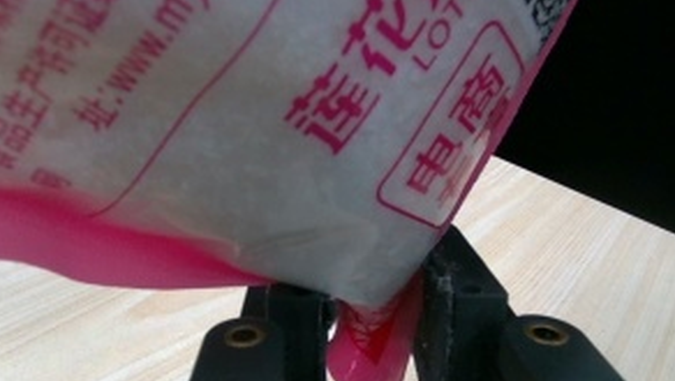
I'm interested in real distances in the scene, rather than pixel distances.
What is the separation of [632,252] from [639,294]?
42mm

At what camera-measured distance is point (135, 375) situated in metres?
0.158

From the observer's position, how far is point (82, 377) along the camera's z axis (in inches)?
6.05

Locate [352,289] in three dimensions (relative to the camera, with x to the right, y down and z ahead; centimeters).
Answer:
(0.2, 1.6, 8.1)

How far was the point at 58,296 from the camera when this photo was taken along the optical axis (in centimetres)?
18.1

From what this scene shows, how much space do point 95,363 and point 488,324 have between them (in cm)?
13.7

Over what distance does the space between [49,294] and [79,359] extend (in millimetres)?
36

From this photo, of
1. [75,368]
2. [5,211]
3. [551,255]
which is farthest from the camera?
[551,255]

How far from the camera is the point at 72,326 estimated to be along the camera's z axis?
170 millimetres

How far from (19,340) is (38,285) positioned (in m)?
0.028

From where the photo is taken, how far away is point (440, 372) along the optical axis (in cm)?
7.7

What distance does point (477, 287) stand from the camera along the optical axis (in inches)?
3.01

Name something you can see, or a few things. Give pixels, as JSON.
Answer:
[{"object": "printed bag", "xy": [181, 91]}]

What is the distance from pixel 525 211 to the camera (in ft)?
1.001

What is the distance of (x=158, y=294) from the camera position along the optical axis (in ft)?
0.627

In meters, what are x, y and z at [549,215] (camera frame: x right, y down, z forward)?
(0.128, 0.016, 0.306)

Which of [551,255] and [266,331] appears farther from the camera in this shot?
[551,255]

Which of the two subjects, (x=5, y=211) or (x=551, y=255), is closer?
(x=5, y=211)
